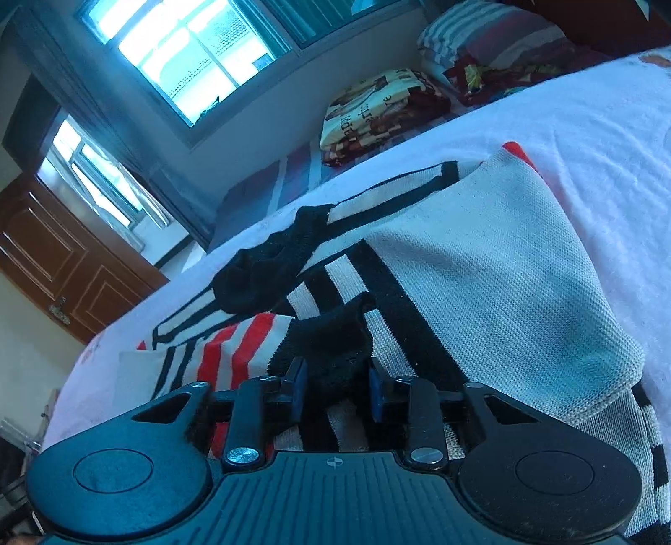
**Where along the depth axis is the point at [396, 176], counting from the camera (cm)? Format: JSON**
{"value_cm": 29.6}

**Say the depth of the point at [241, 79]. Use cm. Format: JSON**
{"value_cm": 143.4}

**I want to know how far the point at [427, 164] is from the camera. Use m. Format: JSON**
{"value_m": 0.278}

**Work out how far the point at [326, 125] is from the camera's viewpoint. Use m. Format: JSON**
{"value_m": 1.115}

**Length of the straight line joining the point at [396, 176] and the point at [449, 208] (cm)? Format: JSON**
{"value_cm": 11.1}

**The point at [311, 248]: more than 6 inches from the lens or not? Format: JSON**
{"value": true}

